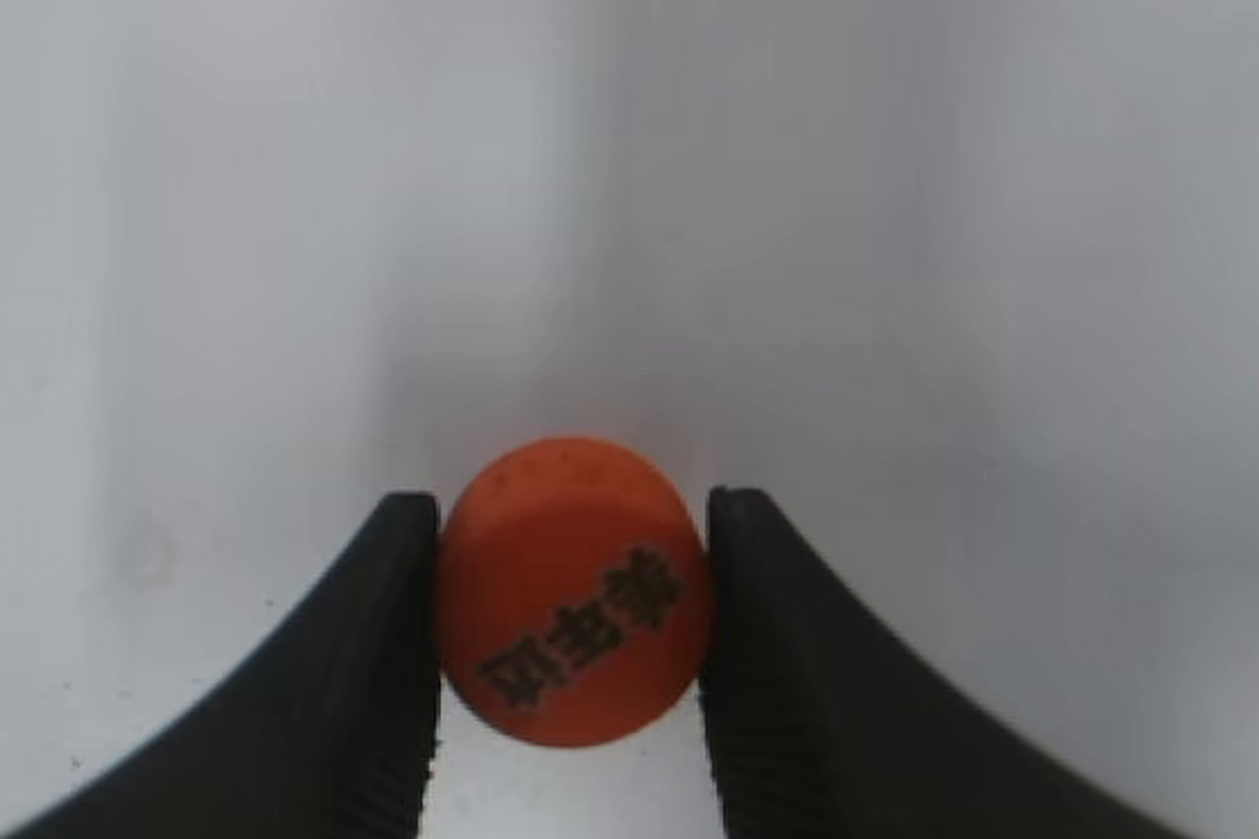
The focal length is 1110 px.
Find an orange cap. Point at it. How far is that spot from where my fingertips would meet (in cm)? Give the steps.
Where the fingertips would meet: pixel (577, 580), depth ≈ 12.1 cm
Orange cap: pixel (575, 598), depth ≈ 10.5 cm
Ahead = object depth − fingertip depth = 10.5 − 12.1 = -1.6 cm
Right of the fingertips ≈ 0.0 cm
Down from the fingertips ≈ -0.2 cm
Straight-line distance = √(ahead² + right² + down²) = √((-1.6)² + 0.0² + (-0.2)²) = 1.6 cm
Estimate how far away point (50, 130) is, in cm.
13.4
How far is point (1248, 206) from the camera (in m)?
0.13
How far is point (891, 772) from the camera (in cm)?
7.0
